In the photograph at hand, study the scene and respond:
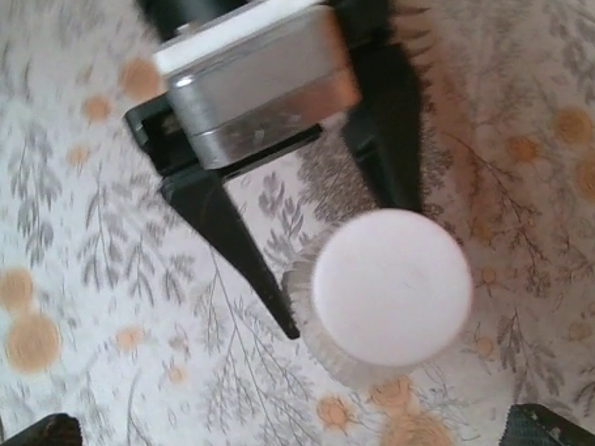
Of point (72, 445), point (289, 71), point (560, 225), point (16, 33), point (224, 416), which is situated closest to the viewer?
point (72, 445)

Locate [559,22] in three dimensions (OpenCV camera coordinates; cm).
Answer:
(18.8, -14.4, 38.1)

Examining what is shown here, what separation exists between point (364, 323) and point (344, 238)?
0.069 ft

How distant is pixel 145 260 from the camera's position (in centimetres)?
34.9

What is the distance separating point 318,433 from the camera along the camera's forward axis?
31.9 cm

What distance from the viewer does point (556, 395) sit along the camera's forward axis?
320 mm

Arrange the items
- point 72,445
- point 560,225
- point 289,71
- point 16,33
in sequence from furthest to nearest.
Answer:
1. point 16,33
2. point 560,225
3. point 289,71
4. point 72,445

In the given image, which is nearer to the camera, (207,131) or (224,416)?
(207,131)

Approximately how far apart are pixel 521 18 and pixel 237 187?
0.785 feet

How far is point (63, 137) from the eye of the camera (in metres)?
0.373

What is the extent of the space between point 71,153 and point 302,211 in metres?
0.174

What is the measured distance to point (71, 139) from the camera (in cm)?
37.2

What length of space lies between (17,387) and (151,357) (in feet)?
0.309

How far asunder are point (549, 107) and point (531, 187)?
60mm

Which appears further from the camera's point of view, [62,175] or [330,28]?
[62,175]

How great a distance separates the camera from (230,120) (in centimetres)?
11.8

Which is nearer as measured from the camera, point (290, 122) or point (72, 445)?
point (72, 445)

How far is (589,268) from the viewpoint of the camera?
13.32 inches

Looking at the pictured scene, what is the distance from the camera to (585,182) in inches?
13.87

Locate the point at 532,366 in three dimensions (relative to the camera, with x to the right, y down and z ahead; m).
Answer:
(0.152, 0.093, 0.324)

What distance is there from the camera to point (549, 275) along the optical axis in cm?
33.8

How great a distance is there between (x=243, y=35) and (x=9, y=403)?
32.4 cm

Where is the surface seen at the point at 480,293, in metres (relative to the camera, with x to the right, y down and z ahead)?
(0.121, 0.047, 0.337)
